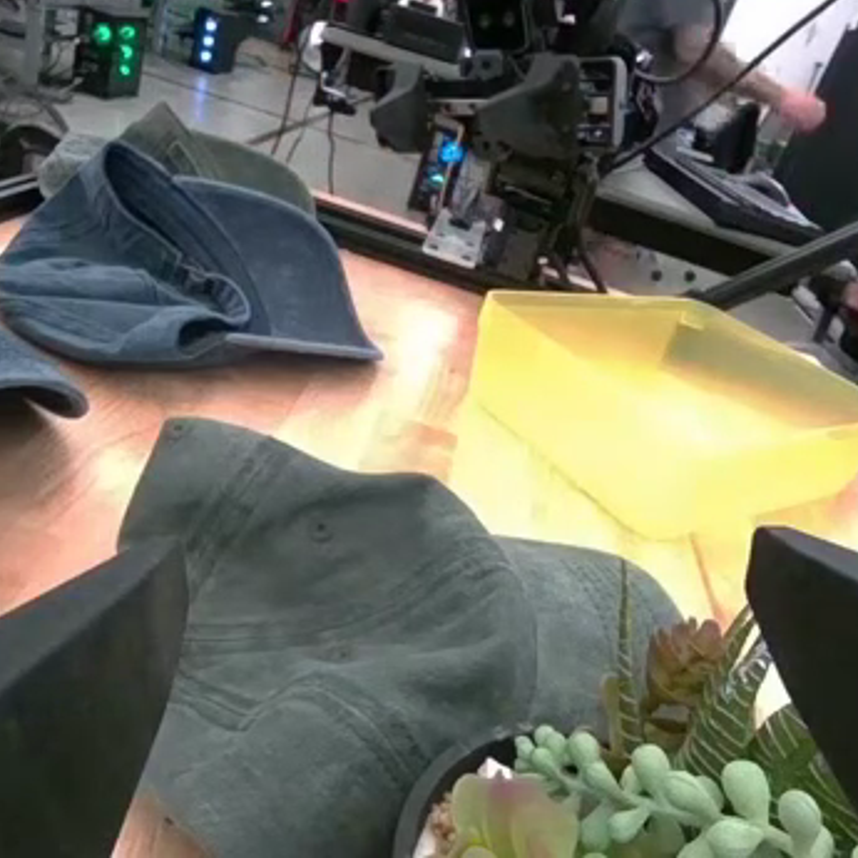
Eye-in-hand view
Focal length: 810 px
With respect to the fingertips, the small potted succulent at 627,772 shows up on the right side of the frame.
If the grey-green hat at 327,595 were picked up and set down at the small potted succulent at 627,772, it would have traveled across the image to the right.
the grey-green hat at 327,595 is the destination; in depth from the camera, the small potted succulent at 627,772 goes farther
